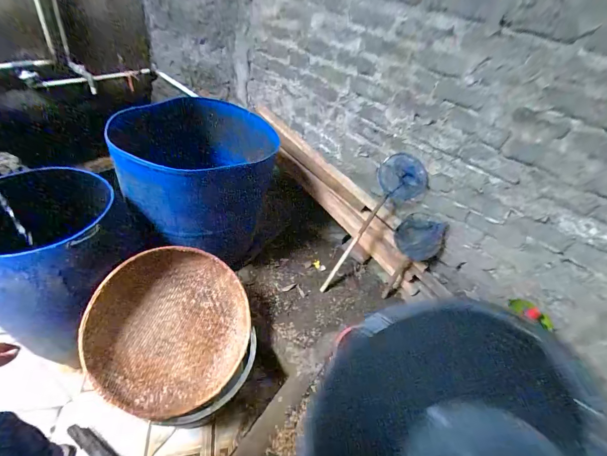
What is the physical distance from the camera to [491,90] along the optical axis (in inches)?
40.90

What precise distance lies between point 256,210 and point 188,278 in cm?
51.7

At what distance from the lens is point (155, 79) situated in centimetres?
183.8

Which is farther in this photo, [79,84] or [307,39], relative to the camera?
[79,84]

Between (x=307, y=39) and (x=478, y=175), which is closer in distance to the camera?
(x=478, y=175)

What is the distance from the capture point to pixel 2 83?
1.339 metres

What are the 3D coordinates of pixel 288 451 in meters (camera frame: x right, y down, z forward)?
(-0.052, 0.778, 1.012)

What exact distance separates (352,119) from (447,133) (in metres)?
0.447

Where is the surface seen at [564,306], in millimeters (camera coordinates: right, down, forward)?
(1110, 334, 1236)

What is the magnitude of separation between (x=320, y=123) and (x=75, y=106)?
131.6 centimetres

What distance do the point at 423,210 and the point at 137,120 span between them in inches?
56.92

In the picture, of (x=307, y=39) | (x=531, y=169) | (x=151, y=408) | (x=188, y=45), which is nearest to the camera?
(x=151, y=408)

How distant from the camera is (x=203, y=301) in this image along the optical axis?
1165 millimetres

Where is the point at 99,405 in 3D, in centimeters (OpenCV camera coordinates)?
(-81.5, 70.8, 115.9)

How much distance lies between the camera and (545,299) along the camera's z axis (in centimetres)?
127.1

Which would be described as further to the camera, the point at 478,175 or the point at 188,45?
the point at 188,45

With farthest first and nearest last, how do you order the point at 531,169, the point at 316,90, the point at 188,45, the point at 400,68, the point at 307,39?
the point at 188,45, the point at 316,90, the point at 307,39, the point at 400,68, the point at 531,169

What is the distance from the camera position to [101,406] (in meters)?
1.161

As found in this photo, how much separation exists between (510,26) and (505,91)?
0.207 m

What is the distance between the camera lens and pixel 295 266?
5.299ft

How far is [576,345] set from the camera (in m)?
1.263

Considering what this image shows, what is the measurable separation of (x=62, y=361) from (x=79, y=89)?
1326 mm

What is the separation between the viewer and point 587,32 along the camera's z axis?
83.9 centimetres
